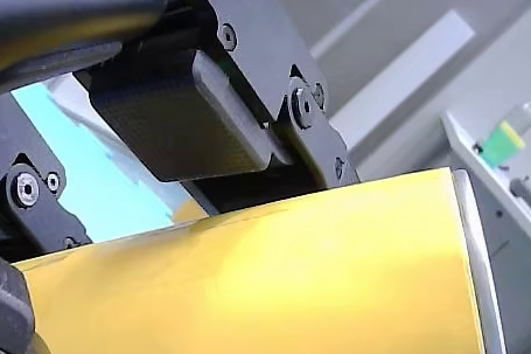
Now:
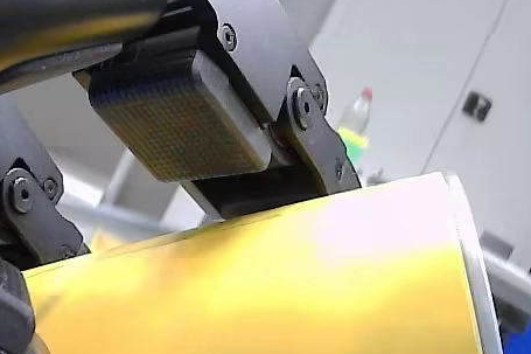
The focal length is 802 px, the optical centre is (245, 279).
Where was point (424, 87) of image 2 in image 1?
out of view
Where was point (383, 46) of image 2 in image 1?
out of view
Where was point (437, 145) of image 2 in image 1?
out of view
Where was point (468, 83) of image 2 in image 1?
out of view
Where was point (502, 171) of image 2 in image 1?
out of view
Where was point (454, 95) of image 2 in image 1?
out of view
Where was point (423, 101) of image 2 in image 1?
out of view
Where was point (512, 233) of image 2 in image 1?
out of view
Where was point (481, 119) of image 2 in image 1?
out of view
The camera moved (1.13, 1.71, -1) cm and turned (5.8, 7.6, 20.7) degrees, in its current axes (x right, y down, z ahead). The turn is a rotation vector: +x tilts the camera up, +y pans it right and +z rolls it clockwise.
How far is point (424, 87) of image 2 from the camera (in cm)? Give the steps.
Match in image 1: out of view, so can't triangulate
Estimated depth: about 218.4 cm
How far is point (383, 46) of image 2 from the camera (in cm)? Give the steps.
Match in image 1: out of view, so can't triangulate
Estimated depth: about 216.2 cm
